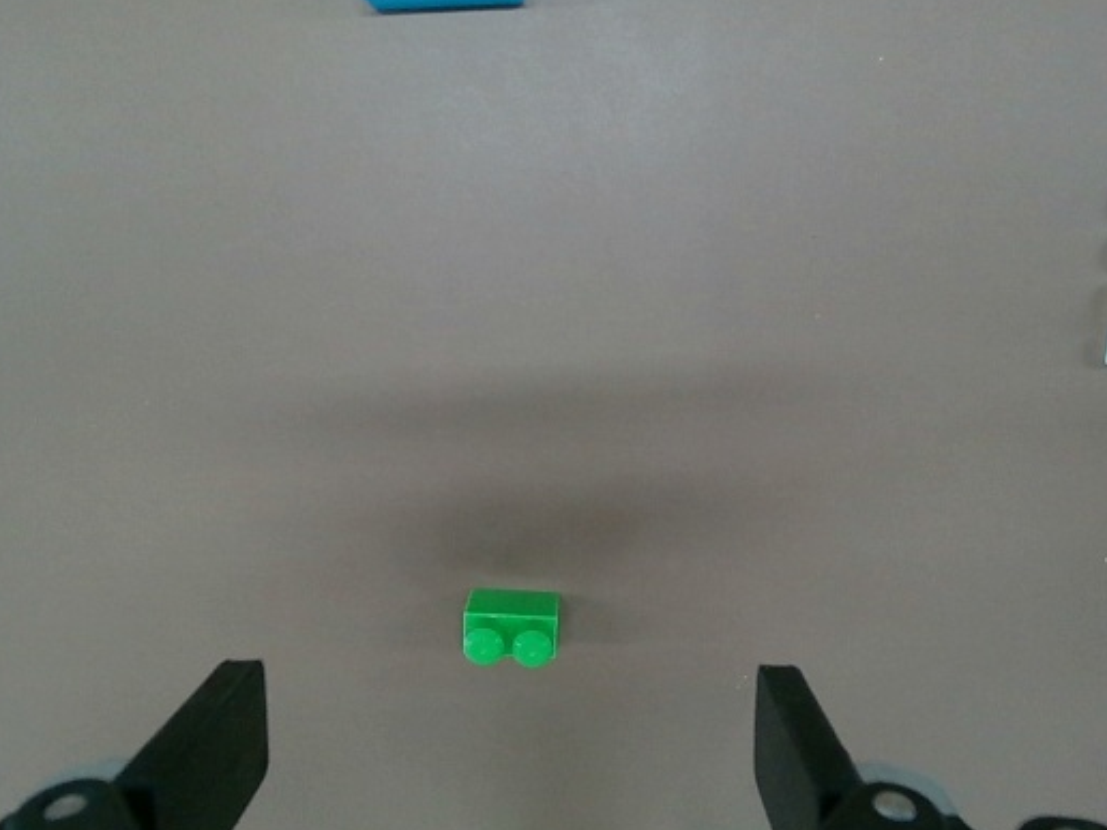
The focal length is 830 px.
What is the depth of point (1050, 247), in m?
0.55
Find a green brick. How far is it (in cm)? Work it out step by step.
Location: (509, 623)
Opposite edges: (463, 625), (558, 629)
Size in the image = sqrt((558 - 463)^2 + (629 - 625)^2) = 95 px
Actual size: about 6.3 cm
Depth = focal length * actual size / size in the image = 830 * 6.3 / 95 = 55.0 cm
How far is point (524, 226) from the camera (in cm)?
54.3
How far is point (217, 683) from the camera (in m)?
0.17
